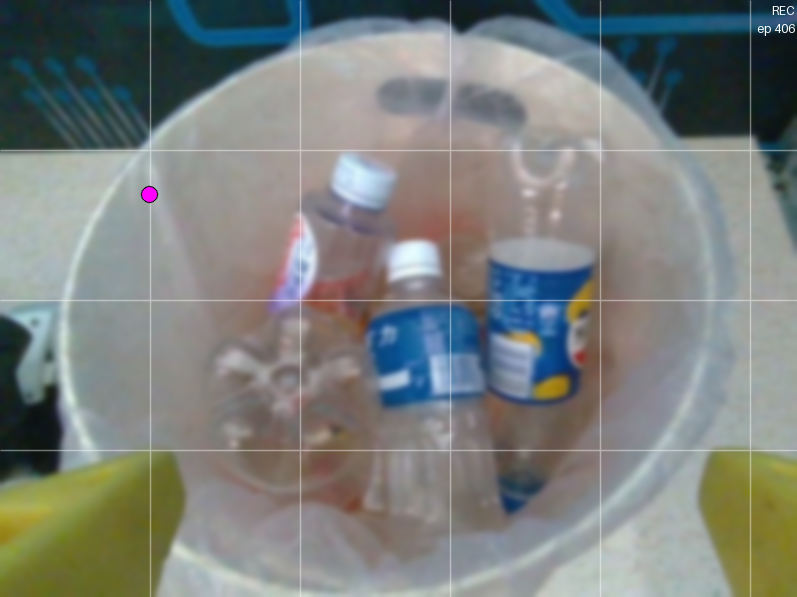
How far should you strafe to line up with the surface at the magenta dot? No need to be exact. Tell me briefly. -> Approximately 14 centimetres to the left.
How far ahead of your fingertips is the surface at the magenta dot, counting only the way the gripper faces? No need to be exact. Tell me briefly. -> That'd be 18 centimetres.
